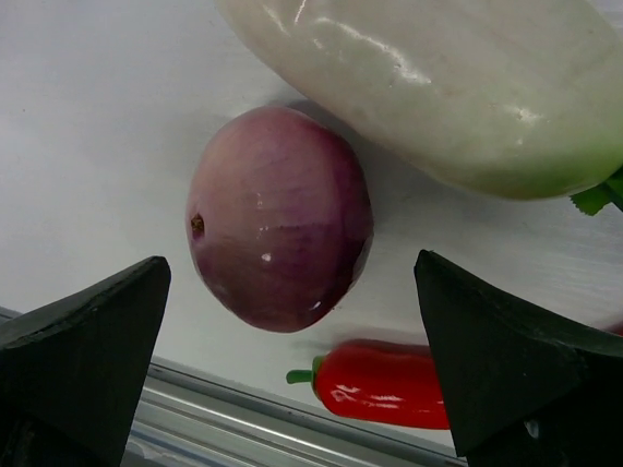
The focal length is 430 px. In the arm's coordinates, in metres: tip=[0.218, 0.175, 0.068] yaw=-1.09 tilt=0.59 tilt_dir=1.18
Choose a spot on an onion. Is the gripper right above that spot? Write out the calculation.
Onion: at (278, 215)
Where the gripper would land: (291, 263)
Offset right in the picture ≈ 0.006 m (as if seen from straight overhead; perspective puts the point's pixel left of the landing spot)
Offset up in the picture ≈ 0.029 m
Picture right, in the arm's axes = (cos(yaw), sin(yaw)) = (cos(-1.09), sin(-1.09)) = (0.462, -0.887)
Picture up, in the arm's axes = (-sin(yaw), cos(yaw)) = (0.887, 0.462)
Move = offset right * picture right + offset up * picture up = 0.006 * (0.462, -0.887) + 0.029 * (0.887, 0.462) = (0.028, 0.008) m
Target = tip + move = (0.218, 0.175) + (0.028, 0.008) = (0.246, 0.183) m
Length of the move = sqrt(0.028^2 + 0.008^2) = 0.029 m
Lined up (within 0.02 m)? 0.029 >= 0.02, so no
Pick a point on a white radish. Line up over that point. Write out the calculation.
White radish: at (451, 51)
Where the gripper would land: (291, 263)
Offset right in the picture ≈ 0.046 m
Offset up in the picture ≈ 0.071 m
Picture right, in the arm's axes = (cos(yaw), sin(yaw)) = (cos(-1.09), sin(-1.09)) = (0.462, -0.887)
Picture up, in the arm's axes = (-sin(yaw), cos(yaw)) = (0.887, 0.462)
Move = offset right * picture right + offset up * picture up = 0.046 * (0.462, -0.887) + 0.071 * (0.887, 0.462) = (0.084, -0.008) m
Target = tip + move = (0.218, 0.175) + (0.084, -0.008) = (0.302, 0.167) m
Length of the move = sqrt(0.084^2 + (-0.008)^2) = 0.084 m
Lined up to begin with (within 0.02 m)? 0.084 >= 0.02, so no
